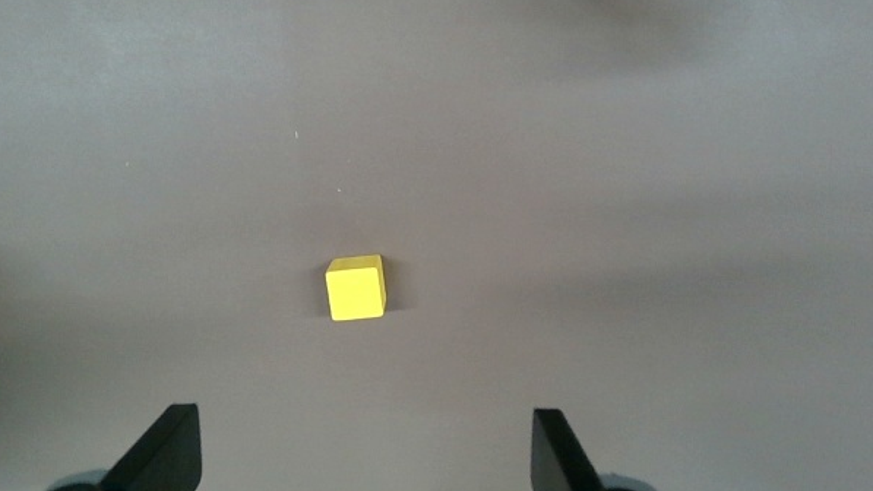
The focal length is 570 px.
- Need to know: does aligning with the yellow block at (354, 276) require a leftward move of the jaws? Format: JSON
- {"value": true}
- Forward distance along the gripper's pointing direction, fingertips to the yellow block at (354, 276)? Report lengths in millimetres. Format: JSON
- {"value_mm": 362}
